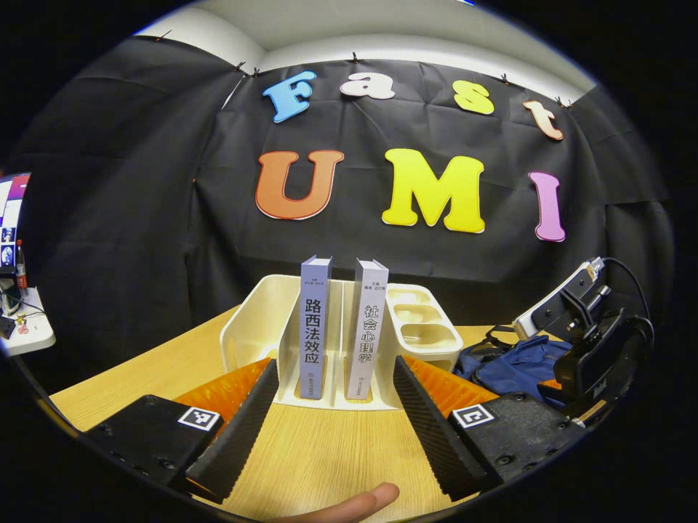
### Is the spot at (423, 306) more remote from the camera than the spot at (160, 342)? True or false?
False.

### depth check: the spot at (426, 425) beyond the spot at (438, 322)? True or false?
False.

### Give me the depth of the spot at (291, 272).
73.3 cm.

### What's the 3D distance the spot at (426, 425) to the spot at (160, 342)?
94.5 cm.

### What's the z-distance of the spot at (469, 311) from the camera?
70.3 cm.

